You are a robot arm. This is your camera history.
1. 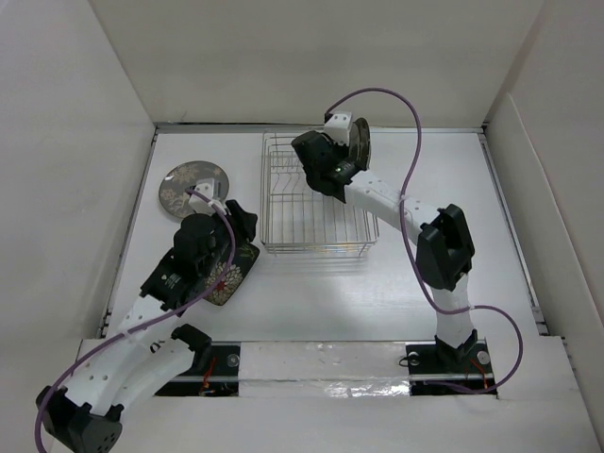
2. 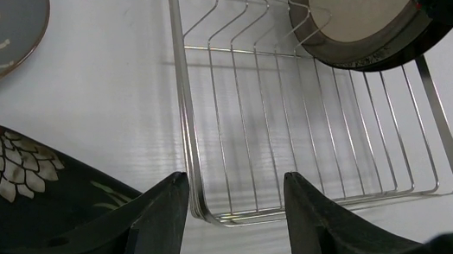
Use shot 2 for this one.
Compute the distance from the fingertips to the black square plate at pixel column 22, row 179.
9.2 inches
